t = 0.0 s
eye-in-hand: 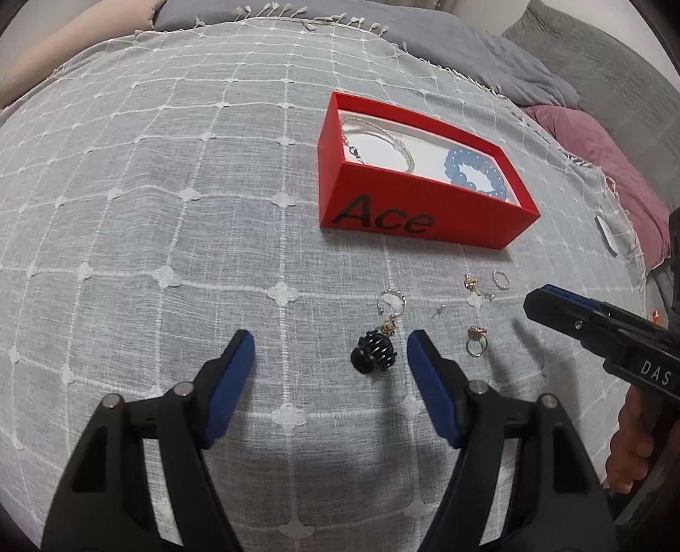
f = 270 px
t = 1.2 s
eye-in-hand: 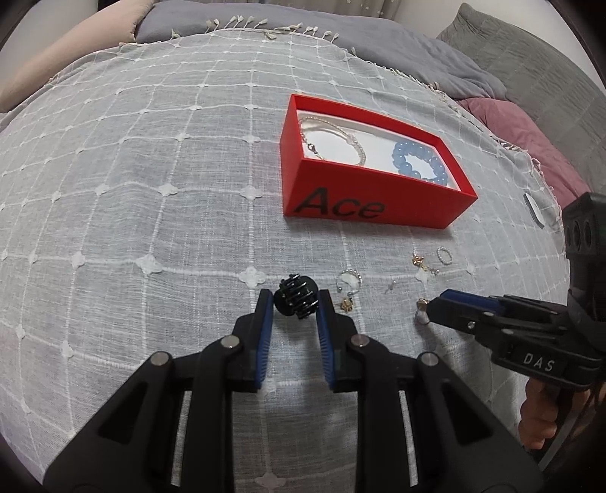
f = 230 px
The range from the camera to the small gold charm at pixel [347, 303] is 15.3 centimeters.
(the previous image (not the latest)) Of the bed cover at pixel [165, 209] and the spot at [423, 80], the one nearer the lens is the bed cover at pixel [165, 209].
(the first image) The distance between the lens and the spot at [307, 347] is 14.3 centimeters.
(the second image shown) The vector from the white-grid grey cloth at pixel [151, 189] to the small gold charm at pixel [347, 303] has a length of 17.7 centimeters.
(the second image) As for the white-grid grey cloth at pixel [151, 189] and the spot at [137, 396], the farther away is the white-grid grey cloth at pixel [151, 189].
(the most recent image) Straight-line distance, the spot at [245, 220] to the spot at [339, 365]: 12.6 centimeters.
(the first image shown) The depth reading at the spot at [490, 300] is 19.0 centimeters.
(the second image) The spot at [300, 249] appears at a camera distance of 16.8 centimeters.
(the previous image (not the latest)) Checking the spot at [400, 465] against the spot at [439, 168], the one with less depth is the spot at [400, 465].
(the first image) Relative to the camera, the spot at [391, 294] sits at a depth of 17.0 centimeters.
